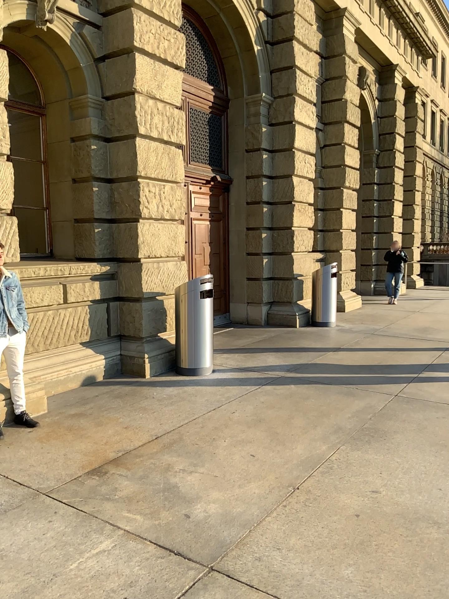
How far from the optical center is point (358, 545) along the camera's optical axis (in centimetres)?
276

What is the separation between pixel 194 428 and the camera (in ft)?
14.7

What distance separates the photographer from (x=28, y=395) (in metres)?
4.78

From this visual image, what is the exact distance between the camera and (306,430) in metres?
4.33

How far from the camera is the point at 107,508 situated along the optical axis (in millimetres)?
3127

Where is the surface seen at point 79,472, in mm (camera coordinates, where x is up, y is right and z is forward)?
(-1300, -1042, 3592)

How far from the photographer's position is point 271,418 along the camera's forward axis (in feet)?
15.2

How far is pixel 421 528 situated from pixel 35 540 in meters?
2.23

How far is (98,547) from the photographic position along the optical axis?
273cm

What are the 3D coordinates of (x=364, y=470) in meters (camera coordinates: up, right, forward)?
(-1.28, 1.02, 3.59)

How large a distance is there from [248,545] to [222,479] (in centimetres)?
76

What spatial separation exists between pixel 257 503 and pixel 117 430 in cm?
172

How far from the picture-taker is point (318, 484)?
341cm

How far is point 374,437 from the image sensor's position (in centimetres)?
412

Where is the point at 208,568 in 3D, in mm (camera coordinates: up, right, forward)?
(-1418, -79, 2555)
